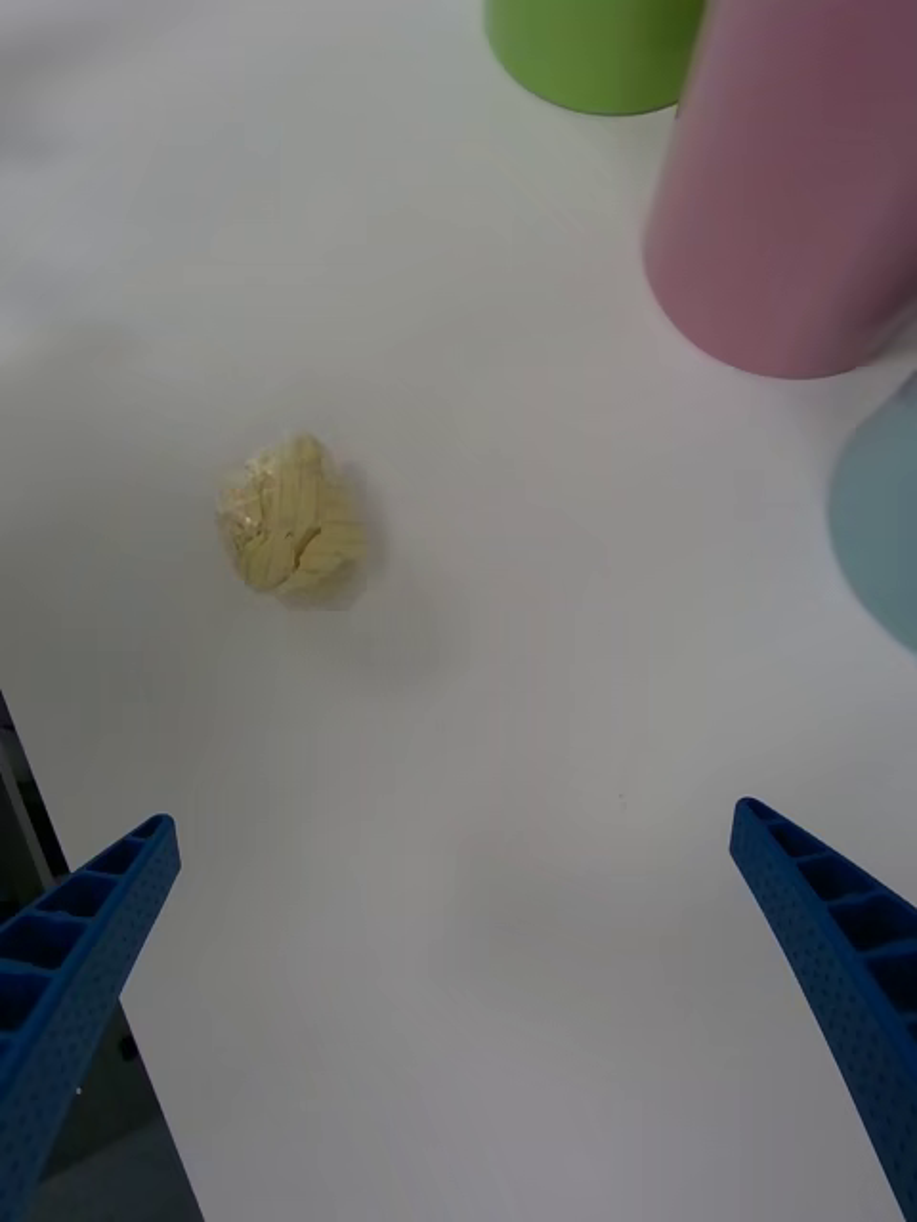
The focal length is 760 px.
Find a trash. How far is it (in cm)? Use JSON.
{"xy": [289, 518], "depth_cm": 30.8}
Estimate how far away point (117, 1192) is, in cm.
31.8
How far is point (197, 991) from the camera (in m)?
0.33
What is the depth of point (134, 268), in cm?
40.9
